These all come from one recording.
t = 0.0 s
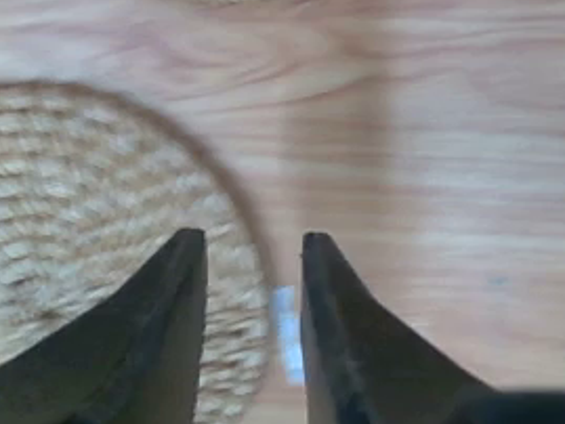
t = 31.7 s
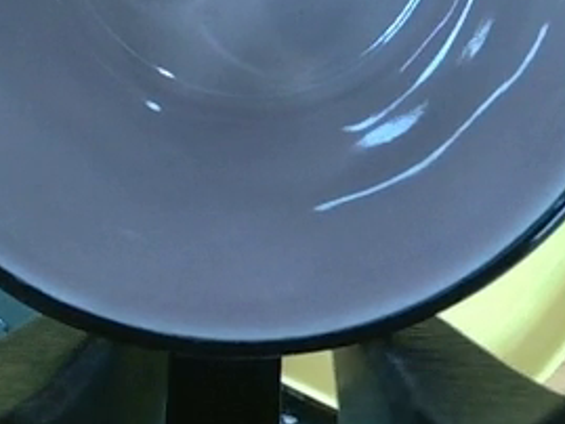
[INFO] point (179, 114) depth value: 10.7 cm
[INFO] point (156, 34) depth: 11.0 cm
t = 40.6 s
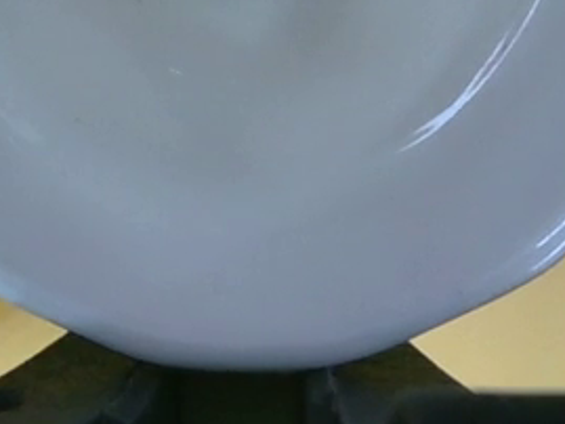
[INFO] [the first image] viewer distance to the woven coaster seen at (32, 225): 19.8 cm
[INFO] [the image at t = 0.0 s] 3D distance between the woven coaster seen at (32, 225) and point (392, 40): 9.6 cm
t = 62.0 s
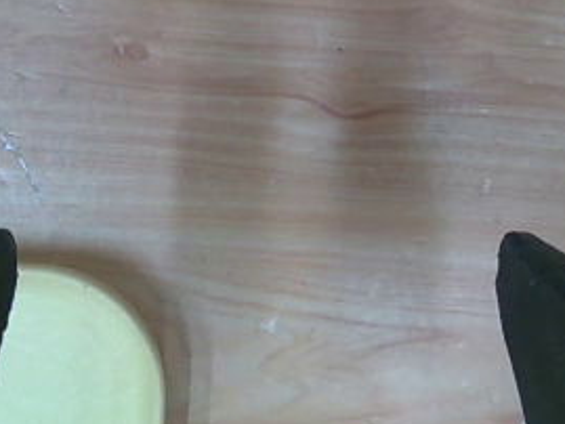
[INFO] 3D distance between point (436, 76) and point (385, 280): 5.8 cm
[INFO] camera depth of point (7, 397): 23.3 cm
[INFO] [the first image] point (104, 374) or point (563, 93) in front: point (104, 374)
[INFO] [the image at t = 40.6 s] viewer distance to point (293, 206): 9.7 cm
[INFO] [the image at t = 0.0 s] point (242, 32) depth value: 17.8 cm
